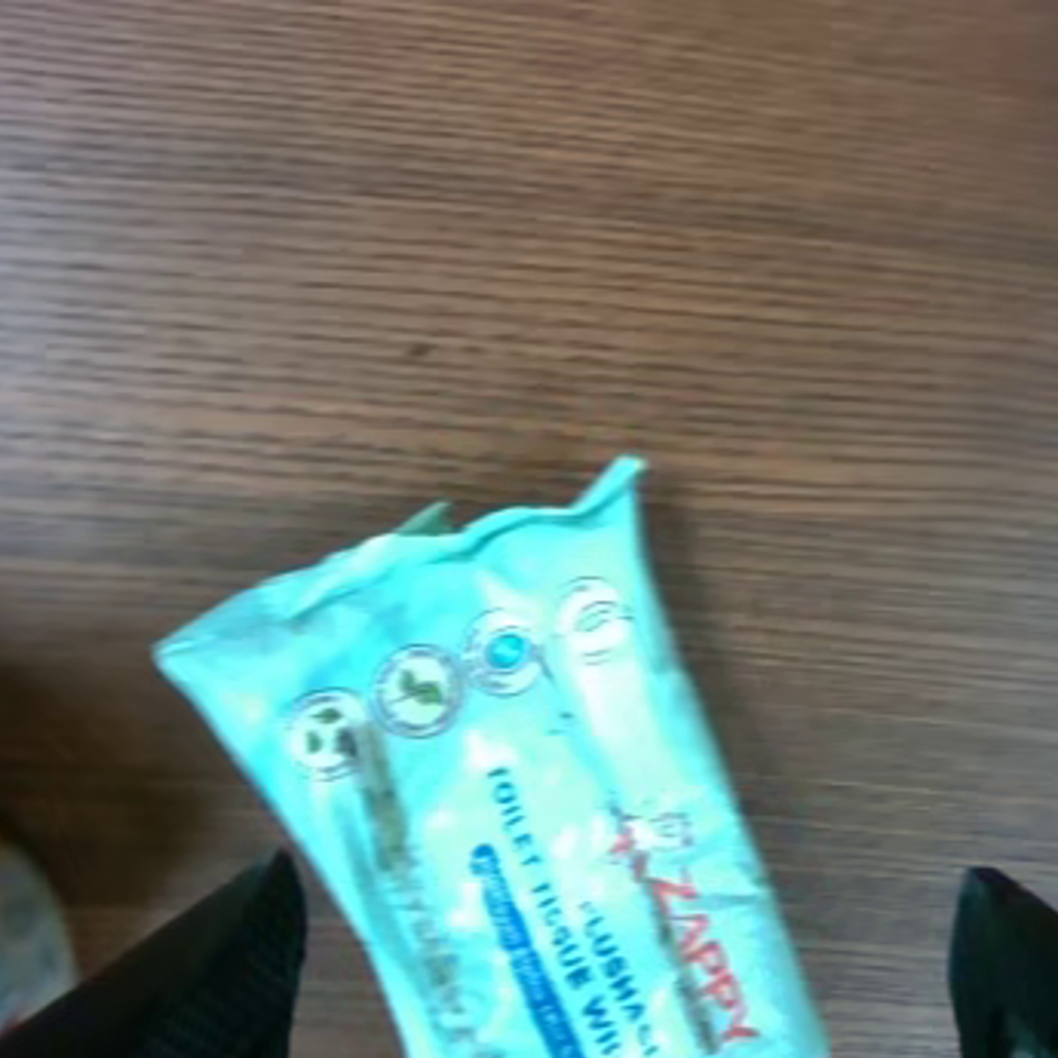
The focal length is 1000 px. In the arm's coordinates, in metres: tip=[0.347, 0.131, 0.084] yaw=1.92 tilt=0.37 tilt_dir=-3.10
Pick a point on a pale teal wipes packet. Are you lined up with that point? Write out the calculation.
Pale teal wipes packet: pixel (440, 688)
Going straight down, the gripper lands at: (576, 727)
Offset right in the picture ~ -0.021 m
Offset up in the picture ~ 0.009 m
Picture right, in the arm's axes = (cos(yaw), sin(yaw)) = (cos(1.92), sin(1.92)) = (-0.342, 0.940)
Picture up, in the arm's axes = (-sin(yaw), cos(yaw)) = (-0.940, -0.342)
Move = offset right * picture right + offset up * picture up = -0.021 * (-0.342, 0.940) + 0.009 * (-0.940, -0.342) = (-0.001, -0.023) m
Target = tip + move = (0.347, 0.131) + (-0.001, -0.023) = (0.346, 0.108) m
Distance to move = sqrt((-0.001)**2 + (-0.023)**2) = 0.023 m
Lined up (within 0.02 m)? 0.023 >= 0.02, so no
